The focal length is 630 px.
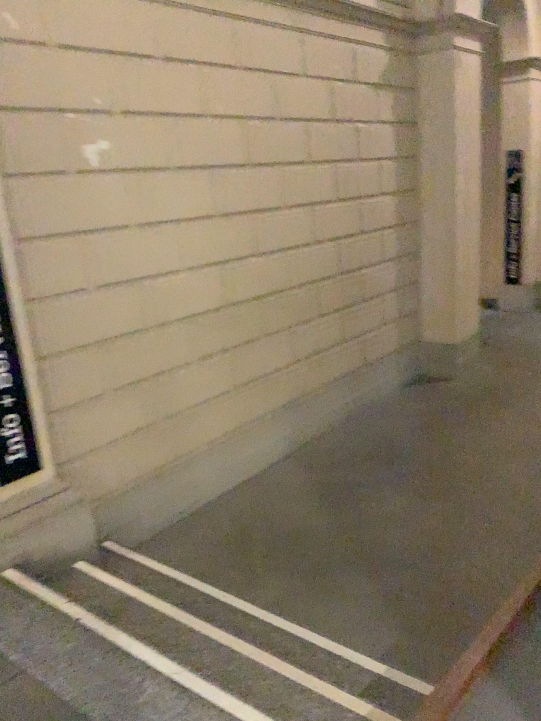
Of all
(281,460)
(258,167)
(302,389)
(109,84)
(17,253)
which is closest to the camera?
(17,253)

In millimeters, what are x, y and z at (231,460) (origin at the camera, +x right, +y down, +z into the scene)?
(-267, 682, 4296)

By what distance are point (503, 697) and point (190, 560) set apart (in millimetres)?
1806

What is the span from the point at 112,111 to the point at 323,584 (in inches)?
102

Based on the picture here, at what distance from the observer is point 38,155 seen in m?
2.89

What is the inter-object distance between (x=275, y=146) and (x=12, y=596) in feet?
10.4

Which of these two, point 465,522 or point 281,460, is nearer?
point 465,522

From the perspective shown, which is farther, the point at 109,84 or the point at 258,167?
the point at 258,167

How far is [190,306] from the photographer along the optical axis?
12.5 feet

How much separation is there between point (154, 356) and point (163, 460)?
2.11 feet

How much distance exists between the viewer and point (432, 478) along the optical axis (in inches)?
158

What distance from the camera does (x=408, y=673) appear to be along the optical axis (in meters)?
2.32

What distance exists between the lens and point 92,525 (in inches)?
127

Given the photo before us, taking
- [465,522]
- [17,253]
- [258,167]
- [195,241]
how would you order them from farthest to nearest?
1. [258,167]
2. [195,241]
3. [465,522]
4. [17,253]

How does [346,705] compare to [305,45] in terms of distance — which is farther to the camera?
[305,45]

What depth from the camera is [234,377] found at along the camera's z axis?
166 inches

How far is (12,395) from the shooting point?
2804 mm

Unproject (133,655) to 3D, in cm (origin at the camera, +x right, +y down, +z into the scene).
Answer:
(-46, 99, 211)

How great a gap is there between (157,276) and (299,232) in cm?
142

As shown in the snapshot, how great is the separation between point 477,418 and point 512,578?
200 centimetres

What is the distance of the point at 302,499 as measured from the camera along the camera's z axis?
390 centimetres

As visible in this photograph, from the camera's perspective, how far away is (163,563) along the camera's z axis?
3.24m

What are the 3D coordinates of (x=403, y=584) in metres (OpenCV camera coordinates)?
(0.63, 1.07, 3.00)
